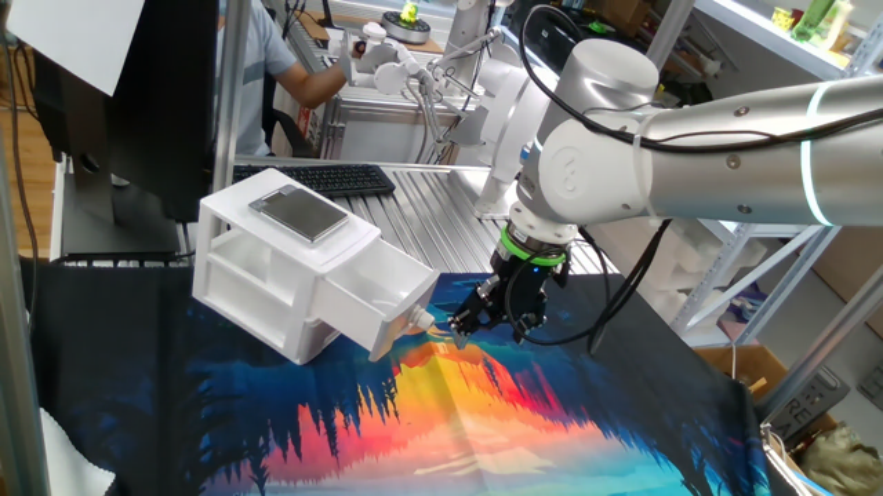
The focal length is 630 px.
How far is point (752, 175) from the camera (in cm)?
43.4
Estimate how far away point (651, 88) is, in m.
0.623
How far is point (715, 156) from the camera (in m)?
0.452
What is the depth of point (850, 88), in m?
0.398
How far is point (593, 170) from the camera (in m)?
0.533
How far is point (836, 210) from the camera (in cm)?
40.8
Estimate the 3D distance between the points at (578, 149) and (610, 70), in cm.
13.8
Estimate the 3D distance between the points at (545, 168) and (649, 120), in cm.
10.4
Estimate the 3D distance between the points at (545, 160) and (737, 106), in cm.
17.1
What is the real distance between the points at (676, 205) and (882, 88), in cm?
15.4
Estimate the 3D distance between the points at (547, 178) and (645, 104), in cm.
12.4
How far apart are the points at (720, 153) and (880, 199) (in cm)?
10.3
